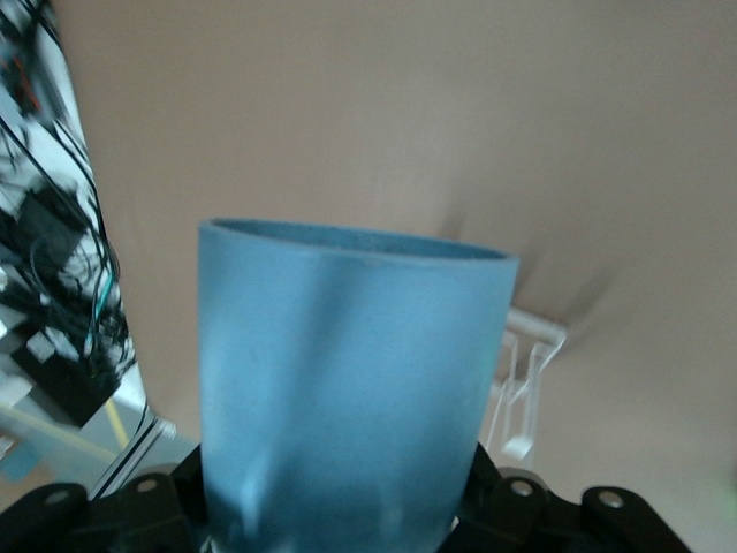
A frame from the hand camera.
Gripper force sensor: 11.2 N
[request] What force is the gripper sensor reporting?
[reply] 11.2 N
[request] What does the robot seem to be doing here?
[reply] Grasping or moving a cup
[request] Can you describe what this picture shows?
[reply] A blue cup sits between the black jaws of a gripper above a plain beige surface, with a white rack behind it and a tangle of dark cables at the left.
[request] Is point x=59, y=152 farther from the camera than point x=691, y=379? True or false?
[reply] True
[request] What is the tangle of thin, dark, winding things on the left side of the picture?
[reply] It is a bunch of cables.
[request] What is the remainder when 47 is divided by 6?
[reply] 5
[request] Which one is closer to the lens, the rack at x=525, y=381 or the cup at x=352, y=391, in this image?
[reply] The cup
